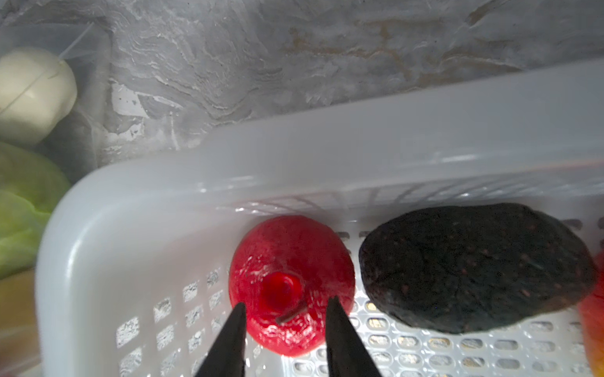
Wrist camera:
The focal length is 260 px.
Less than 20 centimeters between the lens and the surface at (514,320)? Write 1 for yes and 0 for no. 1
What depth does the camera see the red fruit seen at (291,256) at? 11.4 centimeters
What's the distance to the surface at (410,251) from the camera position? 11.1 centimeters
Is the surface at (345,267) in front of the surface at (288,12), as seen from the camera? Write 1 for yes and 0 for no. 1
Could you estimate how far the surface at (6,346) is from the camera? 12.7 centimeters
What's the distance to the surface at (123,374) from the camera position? 8.9 centimeters
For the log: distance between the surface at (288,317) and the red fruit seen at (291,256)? 2.4 centimeters
